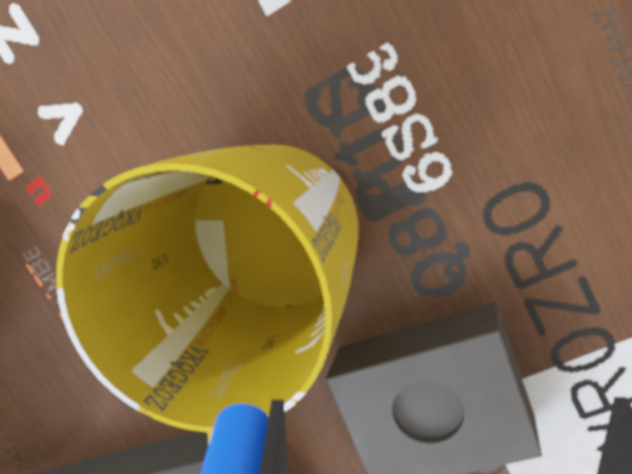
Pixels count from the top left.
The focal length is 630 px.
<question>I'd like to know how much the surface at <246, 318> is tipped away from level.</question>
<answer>83°</answer>
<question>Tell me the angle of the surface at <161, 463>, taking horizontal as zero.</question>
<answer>90°</answer>
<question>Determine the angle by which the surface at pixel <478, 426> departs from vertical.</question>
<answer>90°</answer>
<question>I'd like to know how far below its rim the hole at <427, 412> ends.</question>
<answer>0.004 meters</answer>
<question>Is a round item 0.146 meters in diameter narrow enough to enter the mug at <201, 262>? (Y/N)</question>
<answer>N</answer>
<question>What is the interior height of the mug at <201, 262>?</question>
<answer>0.070 meters</answer>
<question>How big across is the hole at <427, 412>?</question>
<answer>0.025 meters</answer>
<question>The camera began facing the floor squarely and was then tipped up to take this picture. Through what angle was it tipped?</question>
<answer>21°</answer>
